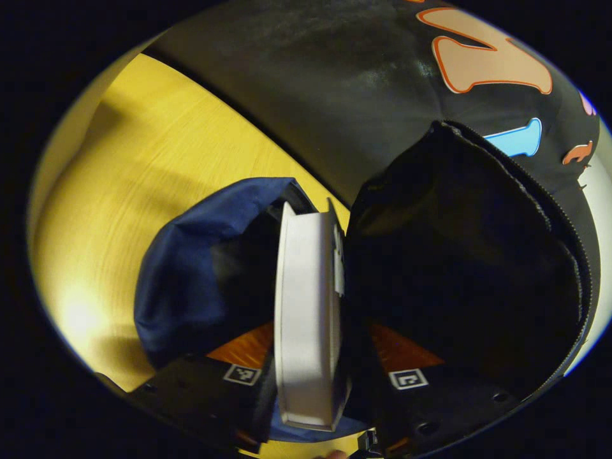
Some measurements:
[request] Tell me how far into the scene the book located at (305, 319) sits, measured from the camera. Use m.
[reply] Approx. 0.084 m.
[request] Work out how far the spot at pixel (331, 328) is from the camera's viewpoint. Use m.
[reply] Approx. 0.080 m.
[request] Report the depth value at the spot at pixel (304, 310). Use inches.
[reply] Approx. 3.4 in.
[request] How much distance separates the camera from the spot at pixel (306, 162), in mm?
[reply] Approx. 423 mm.
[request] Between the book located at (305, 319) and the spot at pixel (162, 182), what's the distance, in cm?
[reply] Approx. 20.3 cm.
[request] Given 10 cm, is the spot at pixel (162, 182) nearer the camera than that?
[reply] No.
